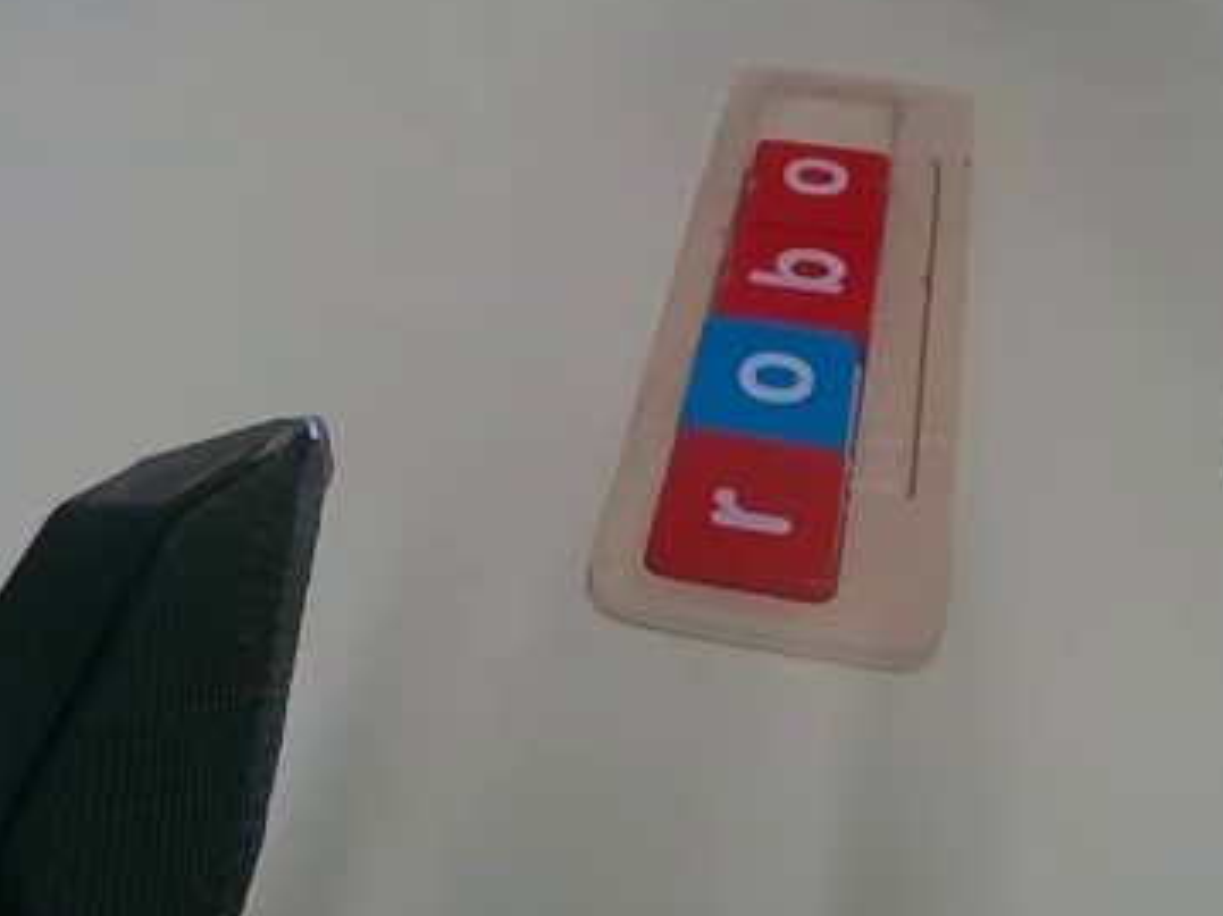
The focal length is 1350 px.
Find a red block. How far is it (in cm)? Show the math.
Location: (747, 519)
Endpoints: (660, 503), (839, 528)
Size in pixels = √((839 - 660)² + (528 - 503)²) = 181 px
Actual size ≈ 2.7 cm
Depth = focal length · actual size / size in pixels = 1350 · 2.7 / 181 = 20.1 cm
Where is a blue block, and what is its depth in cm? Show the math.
Location: (778, 383)
Endpoints: (693, 369), (858, 395)
Size in pixels = √((858 - 693)² + (395 - 369)²) = 167 px
Actual size ≈ 2.8 cm
Depth = focal length · actual size / size in pixels = 1350 · 2.8 / 167 = 22.6 cm
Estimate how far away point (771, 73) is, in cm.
31.1
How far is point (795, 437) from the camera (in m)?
0.216
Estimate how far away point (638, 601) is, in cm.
20.1
